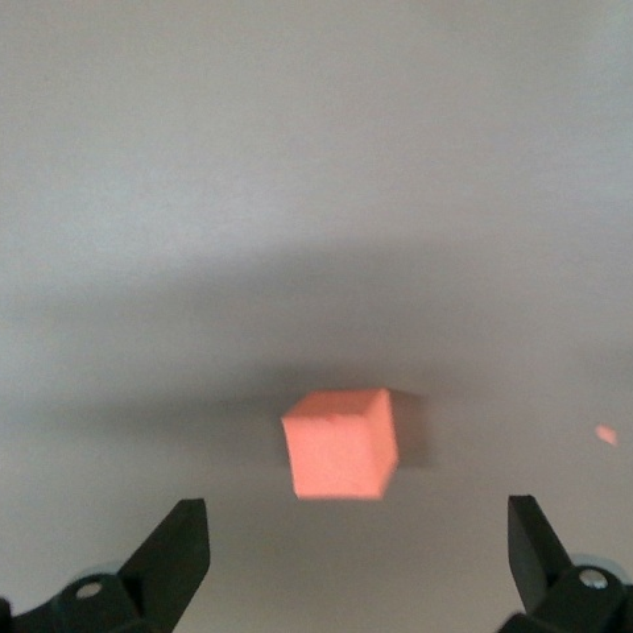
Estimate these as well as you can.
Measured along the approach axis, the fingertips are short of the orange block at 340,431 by 168 mm.
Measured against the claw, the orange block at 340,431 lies left.
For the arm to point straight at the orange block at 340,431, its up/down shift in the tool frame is 34 mm down.
